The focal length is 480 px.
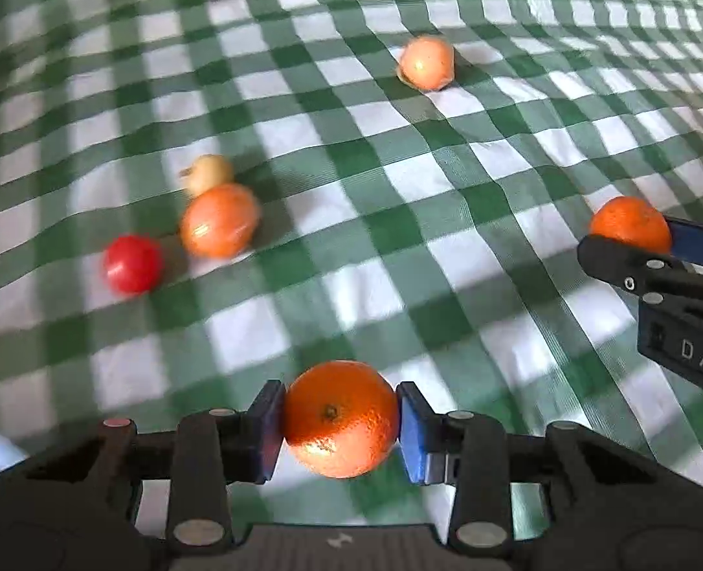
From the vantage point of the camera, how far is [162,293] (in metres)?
0.22

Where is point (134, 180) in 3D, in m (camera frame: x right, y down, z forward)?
(-0.122, -0.058, 0.247)

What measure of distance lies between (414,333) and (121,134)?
212 mm

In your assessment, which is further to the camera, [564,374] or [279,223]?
[279,223]

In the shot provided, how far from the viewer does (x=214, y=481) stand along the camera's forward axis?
2.88 inches

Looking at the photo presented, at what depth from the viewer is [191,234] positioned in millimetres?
220

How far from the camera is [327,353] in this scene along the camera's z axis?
21.2 centimetres

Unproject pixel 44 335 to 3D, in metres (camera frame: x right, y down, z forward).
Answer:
(-0.149, 0.025, 0.200)

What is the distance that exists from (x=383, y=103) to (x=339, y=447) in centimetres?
23.6

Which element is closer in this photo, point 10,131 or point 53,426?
point 53,426

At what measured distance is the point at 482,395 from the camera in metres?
0.21

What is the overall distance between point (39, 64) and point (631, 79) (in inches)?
19.85

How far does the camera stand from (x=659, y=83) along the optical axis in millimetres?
360

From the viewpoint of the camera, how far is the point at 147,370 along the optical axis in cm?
19.9

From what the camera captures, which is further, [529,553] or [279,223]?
[279,223]

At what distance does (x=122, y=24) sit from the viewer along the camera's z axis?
318 mm

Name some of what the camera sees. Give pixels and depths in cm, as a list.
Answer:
- mandarin [341, 417]: 12.8 cm
- red tomato [132, 264]: 21.0 cm
- pale orange fruit [426, 63]: 29.0 cm
- green-and-white checked tablecloth [422, 168]: 27.0 cm
- orange-coloured round fruit [219, 220]: 21.8 cm
- smaller pale yellow fruit [206, 173]: 23.7 cm

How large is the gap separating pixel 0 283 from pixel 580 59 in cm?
45.9
